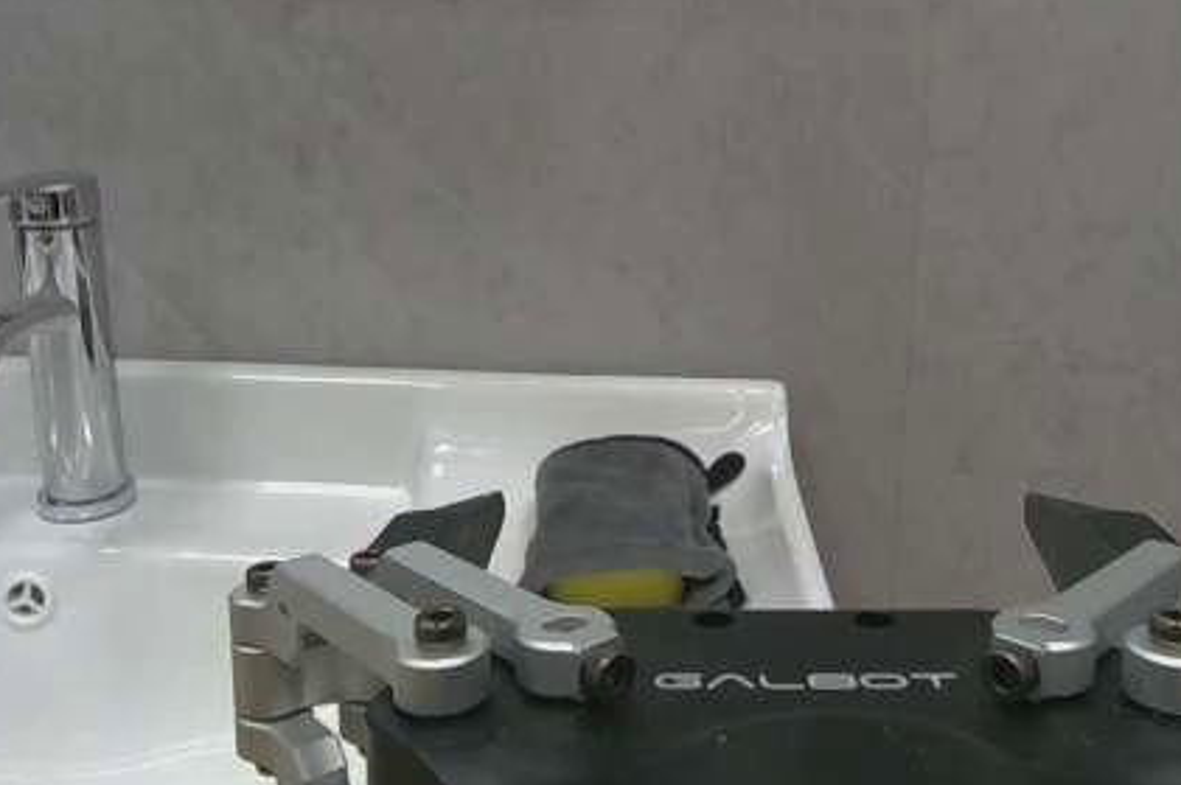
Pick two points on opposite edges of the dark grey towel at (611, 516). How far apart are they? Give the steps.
True size ≈ 8.6 cm
Edge pixels: (539, 511), (709, 524)
Size in the image = √((709 − 539)² + (524 − 511)²) = 170 px
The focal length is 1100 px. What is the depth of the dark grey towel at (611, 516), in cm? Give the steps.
Distance from the camera = focal length × true size / size in the image = 1100 × 8.6 / 170 = 55.6 cm
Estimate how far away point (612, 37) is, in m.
0.668
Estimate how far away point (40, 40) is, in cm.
65.0
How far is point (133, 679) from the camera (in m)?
0.571
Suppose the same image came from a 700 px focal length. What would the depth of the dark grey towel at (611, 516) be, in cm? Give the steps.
Distance from the camera = focal length × true size / size in the image = 700 × 8.6 / 170 = 35.4 cm
